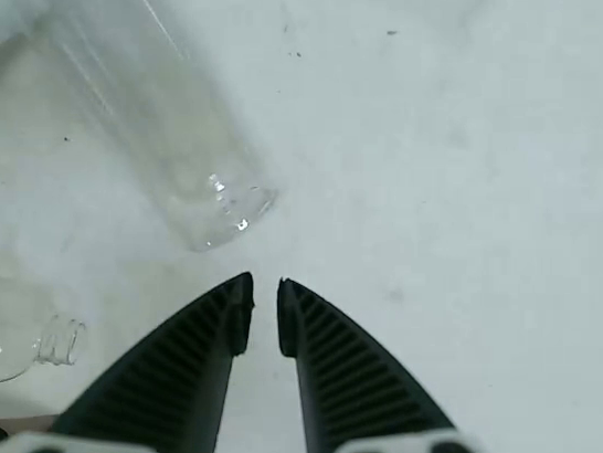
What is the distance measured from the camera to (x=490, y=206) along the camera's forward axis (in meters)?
0.191

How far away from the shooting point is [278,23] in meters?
0.166

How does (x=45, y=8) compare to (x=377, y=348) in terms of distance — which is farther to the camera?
(x=45, y=8)

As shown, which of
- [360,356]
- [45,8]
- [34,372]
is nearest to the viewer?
[360,356]

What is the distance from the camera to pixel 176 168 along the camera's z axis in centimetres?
18.7

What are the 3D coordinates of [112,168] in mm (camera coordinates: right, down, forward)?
(-72, -22, 188)

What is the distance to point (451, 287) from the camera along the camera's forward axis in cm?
20.6

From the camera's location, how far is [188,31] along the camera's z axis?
16.8cm

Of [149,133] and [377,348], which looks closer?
[377,348]

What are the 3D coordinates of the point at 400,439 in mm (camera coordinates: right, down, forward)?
(16, 34, 79)

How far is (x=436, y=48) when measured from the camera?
16.9 centimetres

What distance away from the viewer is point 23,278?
0.209 m

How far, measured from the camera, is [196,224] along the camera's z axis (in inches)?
7.75

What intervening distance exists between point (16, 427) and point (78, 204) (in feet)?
0.444

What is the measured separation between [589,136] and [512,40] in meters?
0.045

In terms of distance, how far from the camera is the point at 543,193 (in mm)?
189

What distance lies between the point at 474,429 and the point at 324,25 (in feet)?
0.632

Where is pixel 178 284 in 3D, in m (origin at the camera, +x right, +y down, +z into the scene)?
(-0.052, 0.024, 0.208)

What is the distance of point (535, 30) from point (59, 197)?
7.12 inches

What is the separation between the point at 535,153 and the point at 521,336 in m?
0.081

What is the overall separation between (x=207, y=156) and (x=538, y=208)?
0.126m

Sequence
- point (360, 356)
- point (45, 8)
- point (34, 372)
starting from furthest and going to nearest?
1. point (34, 372)
2. point (45, 8)
3. point (360, 356)

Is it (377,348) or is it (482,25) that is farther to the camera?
(482,25)
